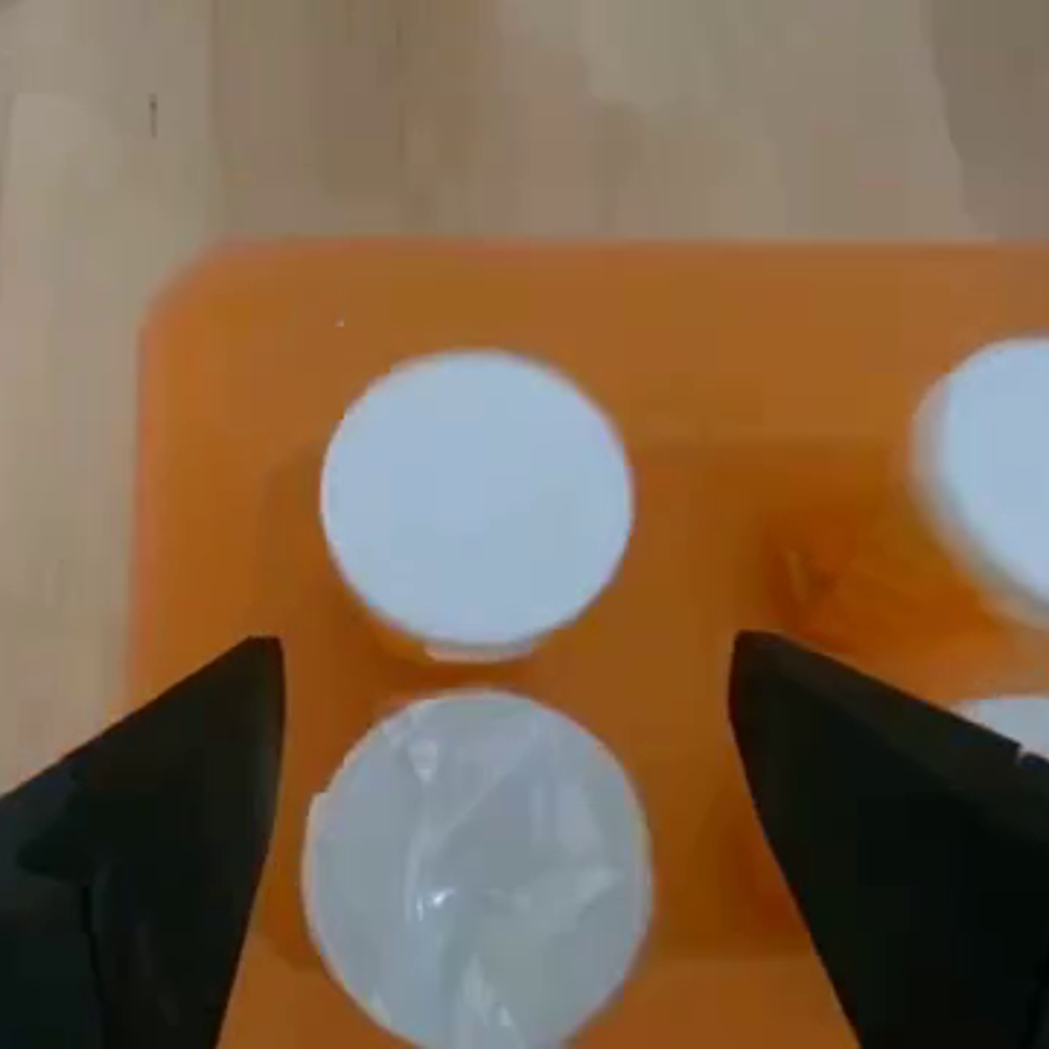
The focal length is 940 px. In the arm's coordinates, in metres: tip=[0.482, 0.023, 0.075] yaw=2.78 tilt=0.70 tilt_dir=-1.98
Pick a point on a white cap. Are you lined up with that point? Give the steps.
White cap: at (479, 843)
Where the gripper would land if lowered straight down: (517, 701)
Error right in the picture: about -0.005 m
Error up in the picture: about -0.017 m
Picture right, in the arm's axes = (cos(yaw), sin(yaw)) = (cos(2.78), sin(2.78)) = (-0.935, 0.354)
Picture up, in the arm's axes = (-sin(yaw), cos(yaw)) = (-0.354, -0.935)
Move = error right * picture right + error up * picture up = -0.005 * (-0.935, 0.354) + (-0.017) * (-0.354, -0.935) = (0.011, 0.014) m
Target = tip + move = (0.482, 0.023) + (0.011, 0.014) = (0.493, 0.037) m
Length of the move = sqrt(0.011^2 + 0.014^2) = 0.018 m
Lined up (within 0.02 m)? 0.018 < 0.02, so yes
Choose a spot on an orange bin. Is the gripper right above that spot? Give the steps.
Orange bin: at (759, 351)
Where the gripper would land if lowered straight down: (517, 701)
Error right in the picture: about 0.065 m
Error up in the picture: about 0.091 m
Picture right, in the arm's axes = (cos(yaw), sin(yaw)) = (cos(2.78), sin(2.78)) = (-0.935, 0.354)
Picture up, in the arm's axes = (-sin(yaw), cos(yaw)) = (-0.354, -0.935)
Move = error right * picture right + error up * picture up = 0.065 * (-0.935, 0.354) + 0.091 * (-0.354, -0.935) = (-0.093, -0.062) m
Target = tip + move = (0.482, 0.023) + (-0.093, -0.062) = (0.389, -0.039) m
Length of the move = sqrt((-0.093)^2 + (-0.062)^2) = 0.112 m
Lined up (within 0.02 m)? 0.112 >= 0.02, so no
